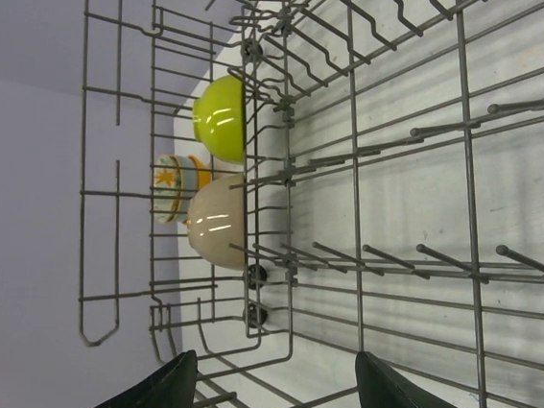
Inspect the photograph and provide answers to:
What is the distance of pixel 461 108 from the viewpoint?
25.9 centimetres

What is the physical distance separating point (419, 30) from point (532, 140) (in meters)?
0.110

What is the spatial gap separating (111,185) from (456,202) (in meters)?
0.665

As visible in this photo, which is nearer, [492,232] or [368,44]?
[492,232]

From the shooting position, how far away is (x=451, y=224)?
0.898ft

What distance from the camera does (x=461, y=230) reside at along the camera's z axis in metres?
0.267

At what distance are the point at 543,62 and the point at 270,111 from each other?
11.52 inches

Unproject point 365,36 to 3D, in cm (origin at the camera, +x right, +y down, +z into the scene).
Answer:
(8.2, -14.7, 33.2)

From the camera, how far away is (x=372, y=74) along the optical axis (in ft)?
1.072

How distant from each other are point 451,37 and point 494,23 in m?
0.030

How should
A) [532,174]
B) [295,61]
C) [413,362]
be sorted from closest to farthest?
1. [532,174]
2. [413,362]
3. [295,61]

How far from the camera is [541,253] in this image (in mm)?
222

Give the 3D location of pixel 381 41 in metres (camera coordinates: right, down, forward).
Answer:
(0.086, -0.127, 0.295)

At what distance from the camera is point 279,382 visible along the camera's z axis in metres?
0.461

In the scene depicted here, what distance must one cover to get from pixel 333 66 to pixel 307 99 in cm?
6.6

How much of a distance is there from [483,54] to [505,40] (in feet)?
0.047

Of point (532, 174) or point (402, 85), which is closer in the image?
point (532, 174)

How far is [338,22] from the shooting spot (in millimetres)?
361

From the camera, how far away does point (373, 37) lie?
0.323 metres

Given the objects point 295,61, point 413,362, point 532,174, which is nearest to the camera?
point 532,174

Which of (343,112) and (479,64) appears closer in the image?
(479,64)

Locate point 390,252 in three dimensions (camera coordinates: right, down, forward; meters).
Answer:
(0.101, 0.042, 0.321)

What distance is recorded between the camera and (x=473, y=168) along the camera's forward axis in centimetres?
23.5
